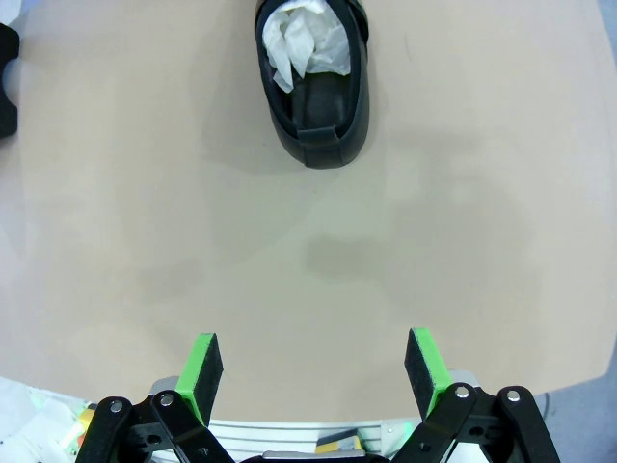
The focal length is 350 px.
Prompt: Is pixel <268, 340> more than 10 cm from where the picture was taken?
Response: yes

Prompt: Of pixel <432, 295> and pixel <246, 412>, which has the smaller depth?
Response: pixel <432, 295>

Prompt: Please compare pixel <267, 414> and pixel <449, 303> and say which is nearer to the camera.
Response: pixel <449, 303>

Prompt: Could you estimate how far pixel <354, 183> is from the camera? (in centimeters)
Response: 30.8 cm

Prompt: Pixel <486, 21>: more than 10 cm from the lens or not?
Response: yes

Prompt: How far does pixel <246, 412> sit from pixel <267, 414>? (in centimeters)
Response: 2.5 cm

